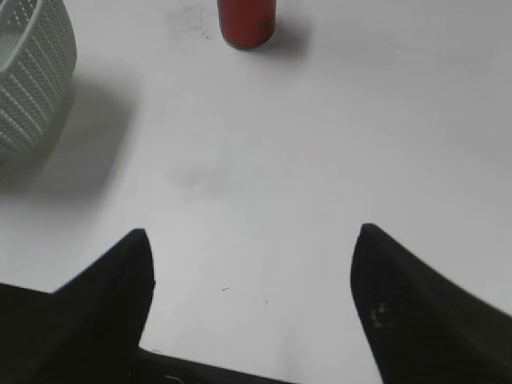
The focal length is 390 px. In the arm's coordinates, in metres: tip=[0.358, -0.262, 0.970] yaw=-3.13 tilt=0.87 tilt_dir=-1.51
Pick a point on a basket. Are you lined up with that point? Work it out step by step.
Basket: pixel (38, 47)
Spot straight below the gripper: (264, 318)
Error right in the image ≈ -0.143 m
Error up in the image ≈ 0.162 m
Image right, in the arm's axes = (cos(yaw), sin(yaw)) = (cos(-3.13), sin(-3.13)) = (-1.000, -0.012)
Image up, in the arm's axes = (-sin(yaw), cos(yaw)) = (0.012, -1.000)
Move = error right · image right + error up · image up = -0.143 · (-1.000, -0.012) + 0.162 · (0.012, -1.000) = (0.145, -0.160) m
New position = tip + move = (0.358, -0.262) + (0.145, -0.160) = (0.503, -0.422) m
Distance to move = √(0.145² + (-0.160)²) = 0.216 m
Lined up (within 0.02 m)? 0.216 ≥ 0.02, so no
